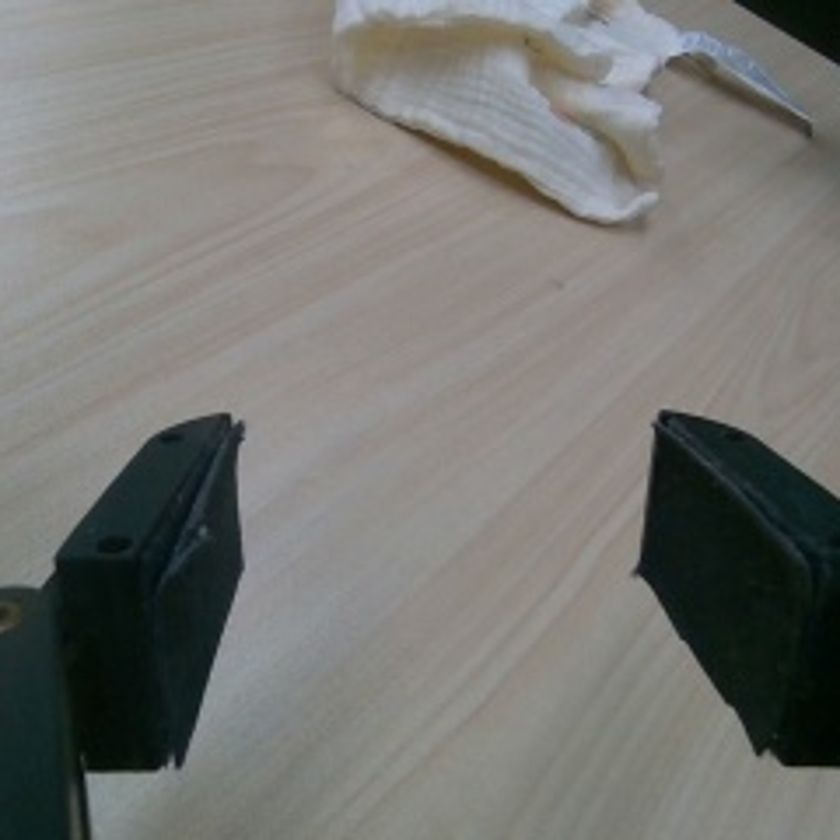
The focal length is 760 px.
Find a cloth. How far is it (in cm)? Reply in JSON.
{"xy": [516, 78], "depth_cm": 29.2}
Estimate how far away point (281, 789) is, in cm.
14.7
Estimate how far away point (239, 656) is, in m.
0.16
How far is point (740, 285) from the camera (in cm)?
29.9
